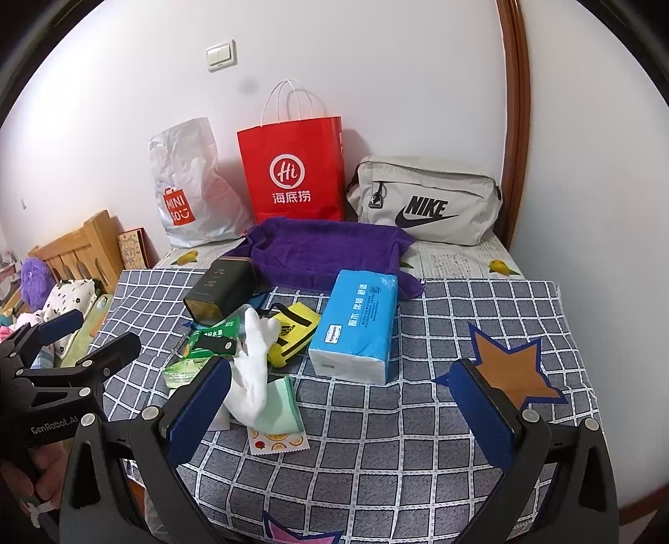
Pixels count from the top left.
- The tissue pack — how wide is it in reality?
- 8.8 centimetres.
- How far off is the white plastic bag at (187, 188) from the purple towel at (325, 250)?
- 36.2 centimetres.
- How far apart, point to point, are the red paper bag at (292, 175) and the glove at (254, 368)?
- 44.3 centimetres.
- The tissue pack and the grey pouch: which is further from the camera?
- The grey pouch.
